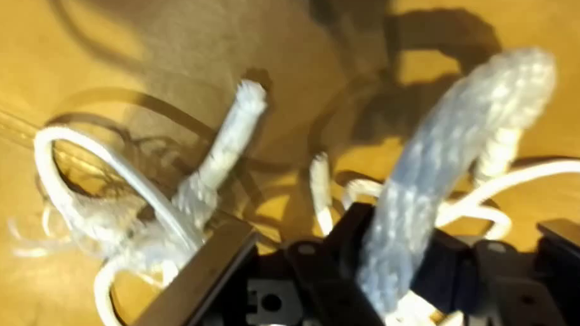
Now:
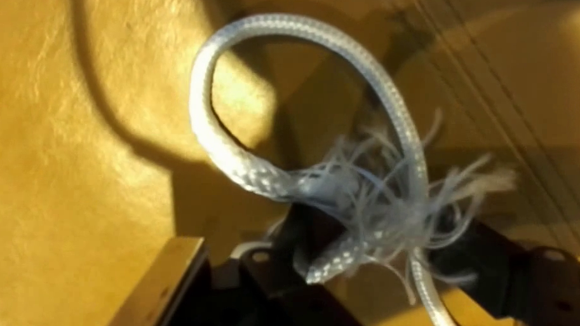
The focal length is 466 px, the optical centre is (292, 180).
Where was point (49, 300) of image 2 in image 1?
out of view
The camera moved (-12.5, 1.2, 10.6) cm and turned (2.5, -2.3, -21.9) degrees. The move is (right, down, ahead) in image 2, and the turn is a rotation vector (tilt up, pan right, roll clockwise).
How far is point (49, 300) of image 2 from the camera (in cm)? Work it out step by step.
In image 1: out of view, so can't triangulate
Depth ~ 18.1 cm
